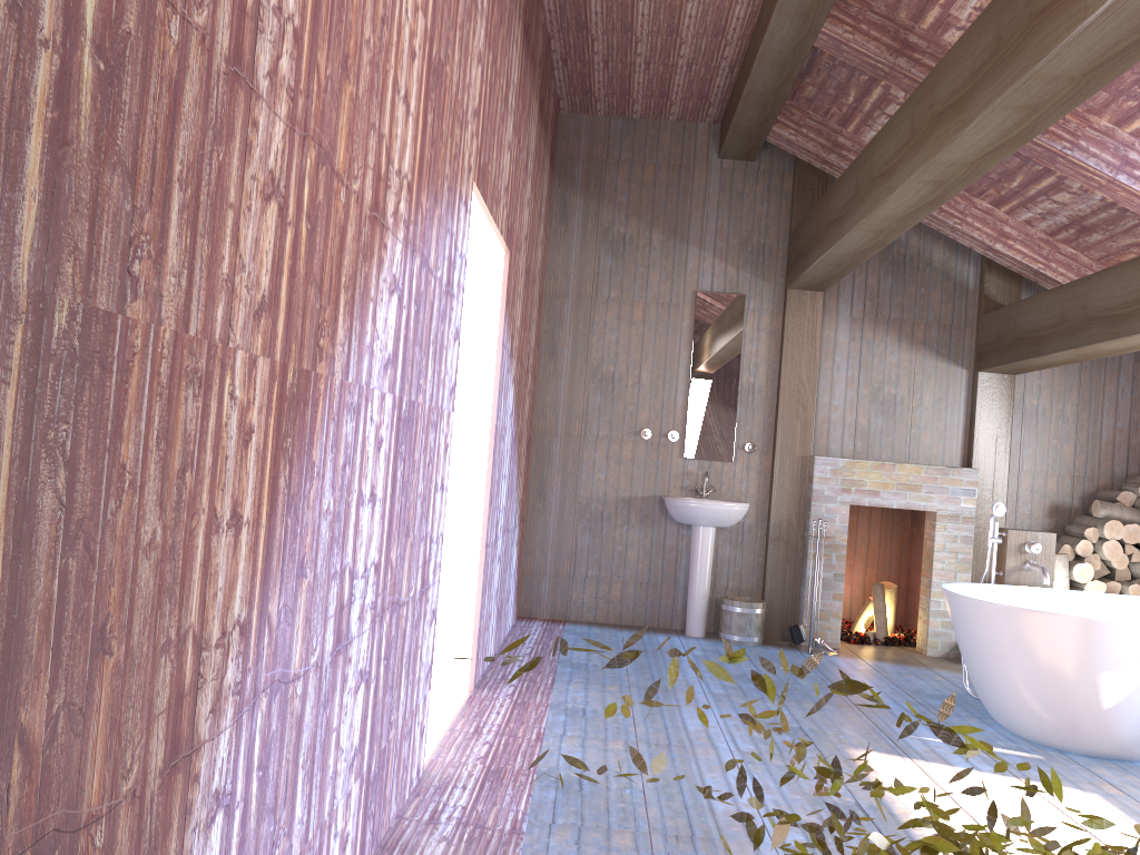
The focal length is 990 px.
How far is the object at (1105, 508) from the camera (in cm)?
676.0
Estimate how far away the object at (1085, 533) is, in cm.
667.2
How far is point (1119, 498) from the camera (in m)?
6.701
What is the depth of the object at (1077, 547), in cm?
665.6
